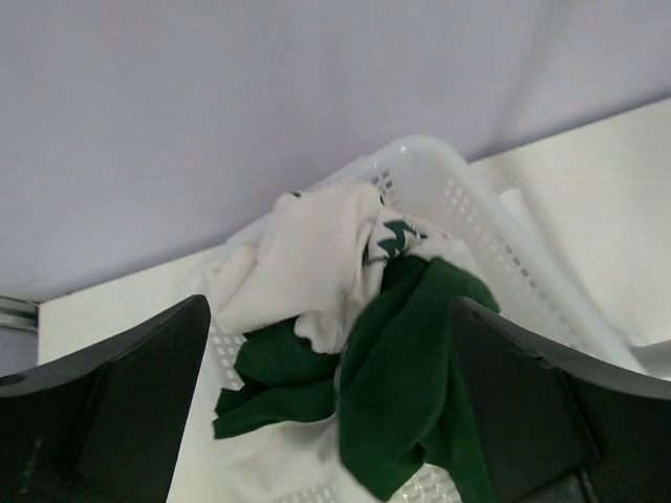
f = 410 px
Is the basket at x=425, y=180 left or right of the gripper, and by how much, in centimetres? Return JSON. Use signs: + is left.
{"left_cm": -7.5}

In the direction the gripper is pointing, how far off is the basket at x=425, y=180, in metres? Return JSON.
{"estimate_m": 0.190}

